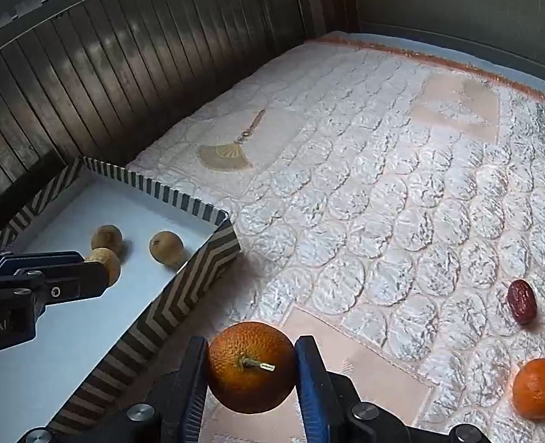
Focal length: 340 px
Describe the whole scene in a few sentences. A black gripper holds a round orange fruit above a pale quilted surface with a scalloped pattern and a fan-shaped design. On the left is an open box with a black-and-beige striped rim, holding small round brown items near another black gripper finger. A dark red oval item and another orange fruit lie on the right, and dark panelling runs behind the quilted surface.
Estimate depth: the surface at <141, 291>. 233 millimeters
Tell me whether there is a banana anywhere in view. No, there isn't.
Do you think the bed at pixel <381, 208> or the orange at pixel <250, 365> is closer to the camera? The orange
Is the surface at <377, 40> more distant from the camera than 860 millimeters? No
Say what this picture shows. A black gripper is holding an orange fruit over a pale quilted cover, beside a striped-rimmed box with small round brown items in it.
